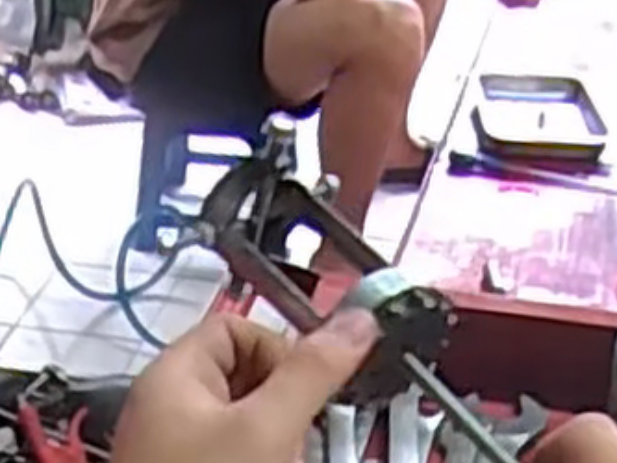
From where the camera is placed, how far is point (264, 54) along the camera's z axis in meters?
2.07

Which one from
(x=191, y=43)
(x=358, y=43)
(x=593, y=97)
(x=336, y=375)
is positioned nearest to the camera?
(x=336, y=375)

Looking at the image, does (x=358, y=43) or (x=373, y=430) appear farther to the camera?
(x=358, y=43)

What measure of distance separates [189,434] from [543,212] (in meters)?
1.72

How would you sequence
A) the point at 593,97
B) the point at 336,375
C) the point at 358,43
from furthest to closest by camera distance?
the point at 593,97 > the point at 358,43 > the point at 336,375

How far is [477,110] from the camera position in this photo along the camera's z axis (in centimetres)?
254.3

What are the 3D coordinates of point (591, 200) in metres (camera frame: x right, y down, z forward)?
(0.468, -0.050, 2.172)

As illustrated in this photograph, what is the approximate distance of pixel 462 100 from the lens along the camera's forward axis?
2.59 m

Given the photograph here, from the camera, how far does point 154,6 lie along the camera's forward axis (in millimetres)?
2158

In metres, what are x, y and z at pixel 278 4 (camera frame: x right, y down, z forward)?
(-0.046, -0.355, 2.074)

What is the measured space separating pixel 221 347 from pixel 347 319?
0.196ft

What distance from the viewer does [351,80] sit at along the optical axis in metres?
1.97

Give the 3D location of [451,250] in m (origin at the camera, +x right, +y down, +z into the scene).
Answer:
(0.220, 0.030, 2.026)

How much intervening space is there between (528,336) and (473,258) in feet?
4.08

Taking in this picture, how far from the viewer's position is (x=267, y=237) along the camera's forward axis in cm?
59.3

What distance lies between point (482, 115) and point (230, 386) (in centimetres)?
204.9

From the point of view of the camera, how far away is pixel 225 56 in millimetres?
2177

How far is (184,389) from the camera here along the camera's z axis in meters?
0.48

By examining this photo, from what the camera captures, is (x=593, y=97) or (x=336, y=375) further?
(x=593, y=97)

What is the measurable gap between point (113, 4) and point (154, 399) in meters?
1.78

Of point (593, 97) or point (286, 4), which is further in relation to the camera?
point (593, 97)

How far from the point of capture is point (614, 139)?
244.3cm

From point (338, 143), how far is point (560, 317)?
4.140 feet
